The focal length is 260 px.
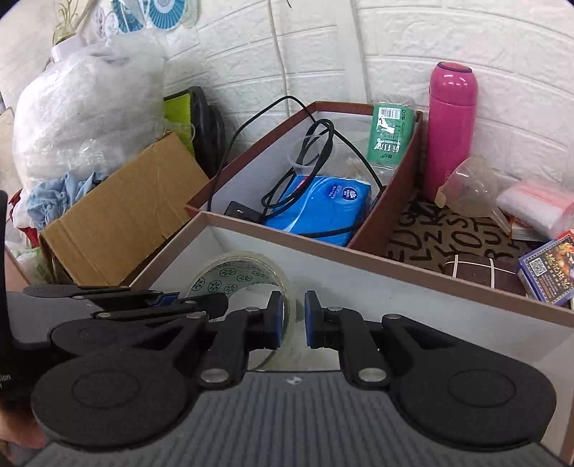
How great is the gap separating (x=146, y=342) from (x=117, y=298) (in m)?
0.102

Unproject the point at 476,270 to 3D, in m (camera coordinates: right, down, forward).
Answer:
(0.175, 0.036, 0.215)

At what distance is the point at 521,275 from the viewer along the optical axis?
0.592 feet

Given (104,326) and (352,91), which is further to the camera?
(352,91)

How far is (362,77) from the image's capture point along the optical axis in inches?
13.88

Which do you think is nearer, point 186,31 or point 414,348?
point 414,348

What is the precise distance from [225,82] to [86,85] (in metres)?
0.311

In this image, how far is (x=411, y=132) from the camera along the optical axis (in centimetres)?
29.7

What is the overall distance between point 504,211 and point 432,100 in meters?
0.165

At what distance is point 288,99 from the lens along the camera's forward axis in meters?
0.465

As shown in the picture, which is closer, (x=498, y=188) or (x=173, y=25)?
(x=498, y=188)

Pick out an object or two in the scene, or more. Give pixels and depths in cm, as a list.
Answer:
- blue tissue pack (323, 208): 28.4 cm
- pink flask (452, 122): 27.0 cm
- green-labelled bottle (389, 137): 30.2 cm
- mat (445, 234): 30.2 cm

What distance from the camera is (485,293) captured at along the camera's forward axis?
0.382 ft

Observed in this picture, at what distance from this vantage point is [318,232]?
26.0cm

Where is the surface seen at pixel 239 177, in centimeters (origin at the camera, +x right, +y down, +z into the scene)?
(-6.9, -7.0, 33.0)

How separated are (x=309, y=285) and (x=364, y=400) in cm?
16.2

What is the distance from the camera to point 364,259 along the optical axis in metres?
0.155

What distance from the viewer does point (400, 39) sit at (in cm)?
28.0
